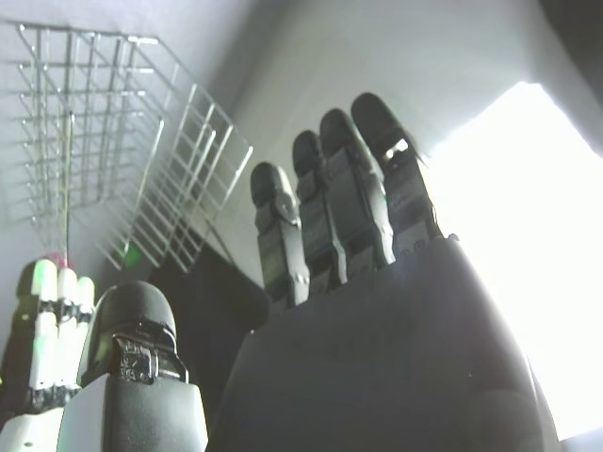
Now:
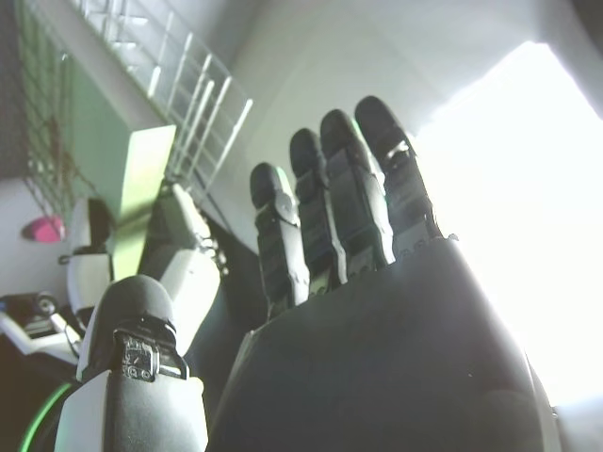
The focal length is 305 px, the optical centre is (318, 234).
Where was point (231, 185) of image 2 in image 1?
[234, 220]
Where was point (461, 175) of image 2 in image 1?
[462, 210]
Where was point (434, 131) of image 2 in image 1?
[434, 167]
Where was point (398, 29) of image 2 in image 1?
[394, 73]
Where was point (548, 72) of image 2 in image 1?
[543, 110]
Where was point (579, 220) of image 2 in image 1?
[584, 253]
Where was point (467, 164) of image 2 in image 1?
[468, 199]
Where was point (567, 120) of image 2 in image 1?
[565, 155]
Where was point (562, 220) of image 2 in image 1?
[566, 253]
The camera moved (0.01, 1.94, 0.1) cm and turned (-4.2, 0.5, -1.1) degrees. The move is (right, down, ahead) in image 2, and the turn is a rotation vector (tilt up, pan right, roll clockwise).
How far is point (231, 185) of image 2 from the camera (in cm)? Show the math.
In image 1: (234, 220)
Lens distortion: small
Corrected for the turn = (234, 220) rotated by (4.2, -0.5, 1.1) degrees = (231, 196)
Parallax in y = 196 − 185 = 11 px
Pixels from centre = 196 − 234 = -38 px
Depth = (focal length × move down − pixels from centre × move ahead) / parallax = (305 × 1.94 − (-38) × 0.1) / 11 = (591.7 − (-3.8)) / 11 = 595.5 / 11 = 54.1 cm
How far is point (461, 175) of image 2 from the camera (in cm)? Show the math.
In image 1: (462, 210)
Lens distortion: small
Corrected for the turn = (462, 210) rotated by (4.2, -0.5, 1.1) degrees = (461, 190)
Parallax in y = 190 − 175 = 15 px
Pixels from centre = 190 − 234 = -44 px
Depth = (focal length × move down − pixels from centre × move ahead) / parallax = (305 × 1.94 − (-44) × 0.1) / 15 = (591.7 − (-4.4)) / 15 = 596.1 / 15 = 39.7 cm
